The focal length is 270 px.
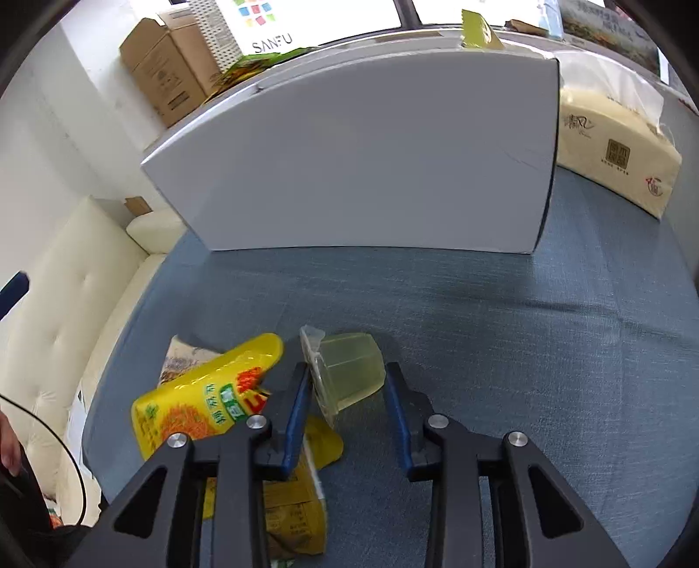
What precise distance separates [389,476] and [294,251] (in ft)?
0.551

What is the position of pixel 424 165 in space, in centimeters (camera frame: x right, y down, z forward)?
(3.9, -6.7, 11.6)

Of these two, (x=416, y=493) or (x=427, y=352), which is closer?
(x=416, y=493)

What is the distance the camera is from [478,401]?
0.109m

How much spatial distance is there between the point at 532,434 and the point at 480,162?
0.129 meters

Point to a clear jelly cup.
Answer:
(349,372)

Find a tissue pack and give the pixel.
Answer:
[615, 149]

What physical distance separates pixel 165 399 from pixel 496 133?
215 millimetres

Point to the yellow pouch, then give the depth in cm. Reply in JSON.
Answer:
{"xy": [205, 406], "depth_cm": 11.5}

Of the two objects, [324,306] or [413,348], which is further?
[324,306]

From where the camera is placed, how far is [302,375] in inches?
4.25

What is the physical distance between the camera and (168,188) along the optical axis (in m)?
0.176

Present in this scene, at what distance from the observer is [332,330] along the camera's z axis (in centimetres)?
15.5

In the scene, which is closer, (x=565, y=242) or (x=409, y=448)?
(x=409, y=448)

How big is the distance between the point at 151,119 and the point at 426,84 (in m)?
0.937

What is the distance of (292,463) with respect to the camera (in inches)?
2.73

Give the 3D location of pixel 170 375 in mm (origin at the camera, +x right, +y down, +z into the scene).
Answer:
(-118, 50, 150)

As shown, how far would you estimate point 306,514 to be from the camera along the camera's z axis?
0.083 meters

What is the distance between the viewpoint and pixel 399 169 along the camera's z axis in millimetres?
123

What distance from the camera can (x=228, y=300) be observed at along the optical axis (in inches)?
7.88
